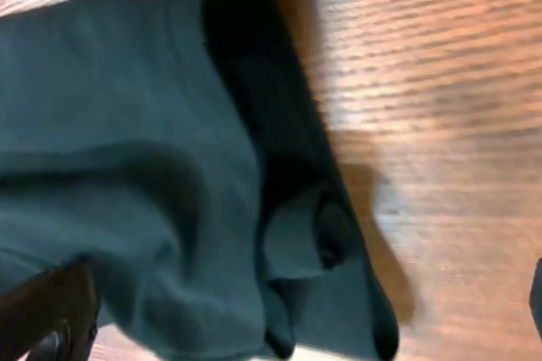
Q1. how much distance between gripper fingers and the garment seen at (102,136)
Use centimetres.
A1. Approximately 12.8 cm.

